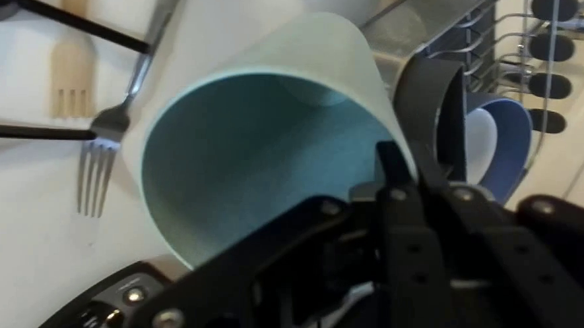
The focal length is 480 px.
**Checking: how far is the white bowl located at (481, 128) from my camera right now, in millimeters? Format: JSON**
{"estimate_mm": 515}

